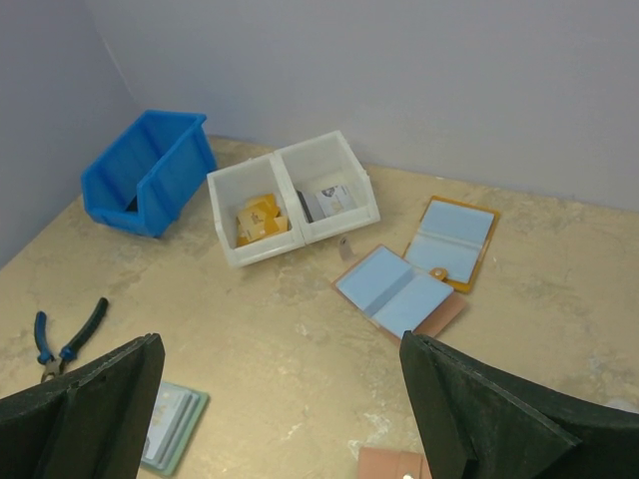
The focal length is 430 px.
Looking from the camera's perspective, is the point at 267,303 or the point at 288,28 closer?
the point at 267,303

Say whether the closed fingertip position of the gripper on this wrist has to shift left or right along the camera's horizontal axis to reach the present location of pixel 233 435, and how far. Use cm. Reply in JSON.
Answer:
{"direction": "left", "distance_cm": 9.3}

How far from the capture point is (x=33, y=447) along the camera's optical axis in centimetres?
6.7

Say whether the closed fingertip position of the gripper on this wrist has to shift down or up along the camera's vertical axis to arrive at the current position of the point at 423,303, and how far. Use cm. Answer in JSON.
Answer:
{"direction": "down", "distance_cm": 4.5}

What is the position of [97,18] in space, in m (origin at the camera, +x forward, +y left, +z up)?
(0.870, 0.463, 0.462)

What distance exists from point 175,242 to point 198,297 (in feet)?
0.465

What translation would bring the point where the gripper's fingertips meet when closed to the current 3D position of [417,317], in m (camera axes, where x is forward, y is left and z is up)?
(0.408, -0.136, -0.061)

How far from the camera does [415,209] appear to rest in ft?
2.331

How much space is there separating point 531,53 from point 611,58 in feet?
0.273

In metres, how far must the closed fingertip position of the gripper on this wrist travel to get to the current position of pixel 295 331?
0.463

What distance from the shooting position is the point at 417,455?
45.0cm

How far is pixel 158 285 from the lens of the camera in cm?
69.7

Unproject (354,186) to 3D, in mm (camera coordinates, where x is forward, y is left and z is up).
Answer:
(730, -58, 89)

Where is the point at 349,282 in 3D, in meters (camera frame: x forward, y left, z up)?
(0.626, -0.043, -0.062)

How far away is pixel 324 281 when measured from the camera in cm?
64.8

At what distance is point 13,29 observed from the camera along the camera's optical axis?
2.457ft

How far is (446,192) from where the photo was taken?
2.373 feet

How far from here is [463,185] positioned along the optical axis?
0.728m

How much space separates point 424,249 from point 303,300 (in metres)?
0.193

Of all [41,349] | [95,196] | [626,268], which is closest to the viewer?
[626,268]

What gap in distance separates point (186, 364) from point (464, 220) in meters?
0.459

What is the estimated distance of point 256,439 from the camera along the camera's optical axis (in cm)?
51.2

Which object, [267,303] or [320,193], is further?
[320,193]

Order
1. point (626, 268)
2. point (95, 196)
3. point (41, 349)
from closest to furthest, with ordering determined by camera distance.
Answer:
point (626, 268) < point (41, 349) < point (95, 196)

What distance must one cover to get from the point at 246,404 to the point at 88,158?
0.698 metres

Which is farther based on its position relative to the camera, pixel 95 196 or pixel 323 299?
pixel 95 196

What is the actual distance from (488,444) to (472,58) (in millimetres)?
600
